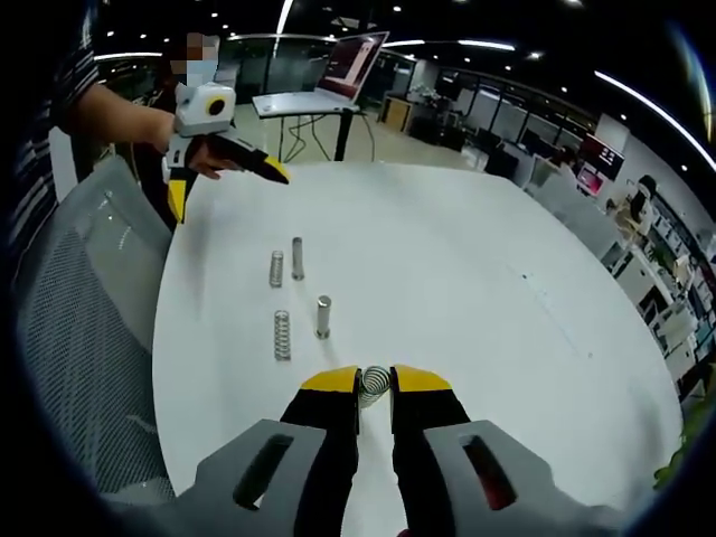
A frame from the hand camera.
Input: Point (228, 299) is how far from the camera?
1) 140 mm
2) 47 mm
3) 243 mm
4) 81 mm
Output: 3)
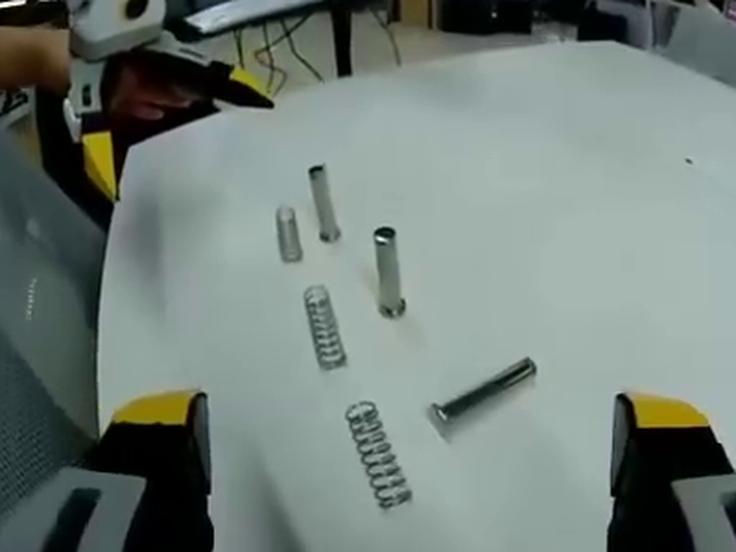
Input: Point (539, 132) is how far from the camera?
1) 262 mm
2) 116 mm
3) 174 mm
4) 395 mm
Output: 4)
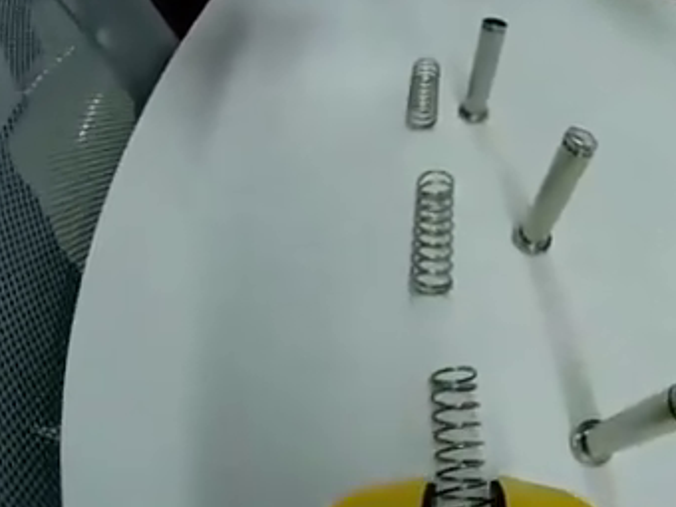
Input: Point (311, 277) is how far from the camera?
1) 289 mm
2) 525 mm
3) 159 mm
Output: 3)
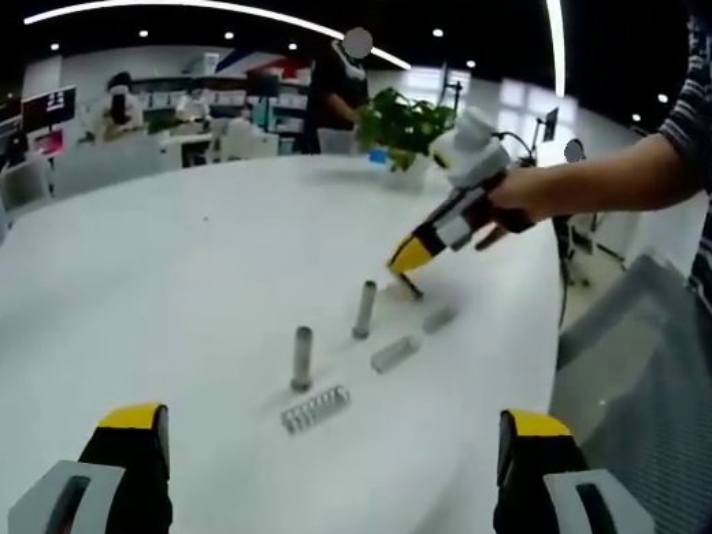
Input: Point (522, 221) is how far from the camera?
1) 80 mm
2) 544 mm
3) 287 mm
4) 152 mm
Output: 3)
